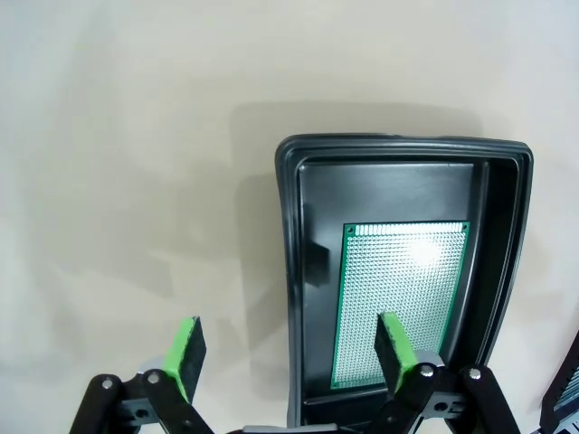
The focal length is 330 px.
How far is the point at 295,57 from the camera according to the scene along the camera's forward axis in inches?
5.63

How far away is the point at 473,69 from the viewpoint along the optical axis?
0.15 m

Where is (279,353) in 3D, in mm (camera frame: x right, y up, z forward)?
(-7, -83, 193)

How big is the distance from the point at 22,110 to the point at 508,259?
0.958ft

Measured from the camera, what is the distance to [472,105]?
0.16 metres

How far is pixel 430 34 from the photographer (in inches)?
5.70

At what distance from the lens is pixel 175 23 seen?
13.1 centimetres

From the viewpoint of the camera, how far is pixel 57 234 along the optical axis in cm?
15.4

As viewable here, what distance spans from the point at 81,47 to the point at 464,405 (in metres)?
0.23

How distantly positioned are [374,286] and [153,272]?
0.13m

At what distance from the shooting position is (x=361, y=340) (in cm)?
19.6

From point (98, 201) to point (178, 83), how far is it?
0.07 meters

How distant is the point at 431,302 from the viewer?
19.4 cm

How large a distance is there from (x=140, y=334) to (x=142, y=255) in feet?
0.18

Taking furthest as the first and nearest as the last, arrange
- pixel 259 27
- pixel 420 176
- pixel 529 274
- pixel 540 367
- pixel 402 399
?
pixel 540 367
pixel 529 274
pixel 420 176
pixel 259 27
pixel 402 399

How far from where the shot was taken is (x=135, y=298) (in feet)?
0.56

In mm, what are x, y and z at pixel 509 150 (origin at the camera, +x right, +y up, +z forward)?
(112, 36, 137)

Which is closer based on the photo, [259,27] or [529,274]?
[259,27]

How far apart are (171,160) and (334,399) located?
188 mm

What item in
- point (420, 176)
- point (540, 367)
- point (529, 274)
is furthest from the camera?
point (540, 367)

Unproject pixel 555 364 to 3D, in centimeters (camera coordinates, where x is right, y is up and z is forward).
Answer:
(30.1, -16.3, 25.4)

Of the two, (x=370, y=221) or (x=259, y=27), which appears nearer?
(x=259, y=27)

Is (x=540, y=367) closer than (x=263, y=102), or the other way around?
(x=263, y=102)
